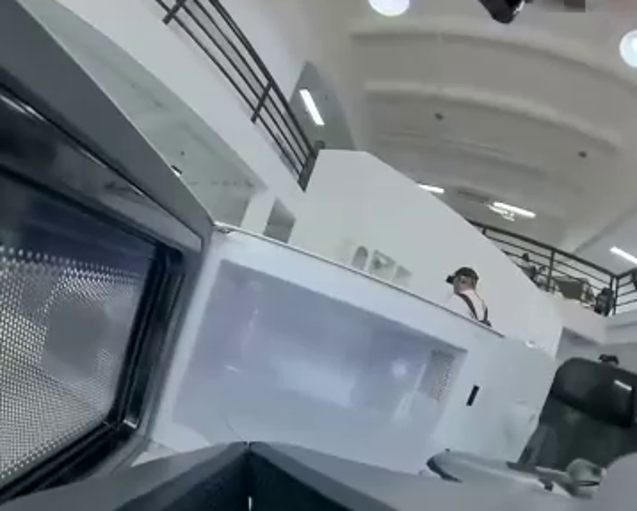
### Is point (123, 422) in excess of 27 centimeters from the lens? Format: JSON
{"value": false}

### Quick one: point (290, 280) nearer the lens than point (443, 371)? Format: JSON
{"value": true}

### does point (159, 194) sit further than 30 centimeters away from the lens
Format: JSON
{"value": false}

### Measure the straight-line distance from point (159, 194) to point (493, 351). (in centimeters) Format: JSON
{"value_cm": 36}

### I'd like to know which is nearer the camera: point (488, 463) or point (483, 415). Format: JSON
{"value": "point (488, 463)"}

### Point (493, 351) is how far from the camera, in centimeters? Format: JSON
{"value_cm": 29}

